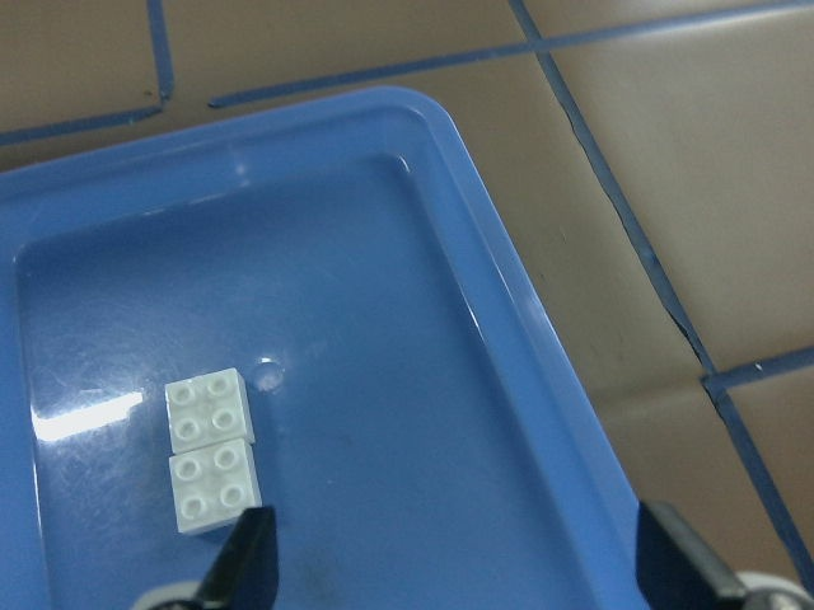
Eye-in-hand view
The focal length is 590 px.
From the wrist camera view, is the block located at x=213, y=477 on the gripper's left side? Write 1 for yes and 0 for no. 1
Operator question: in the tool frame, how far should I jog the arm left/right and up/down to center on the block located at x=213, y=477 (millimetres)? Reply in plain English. To line the gripper up with the block located at x=213, y=477 in its own frame, it should move 95 mm left and 24 mm down.
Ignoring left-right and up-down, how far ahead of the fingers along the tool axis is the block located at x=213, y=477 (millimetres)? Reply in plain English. Measured along the approach axis, the fingertips are short of the block located at x=213, y=477 by 86 mm.
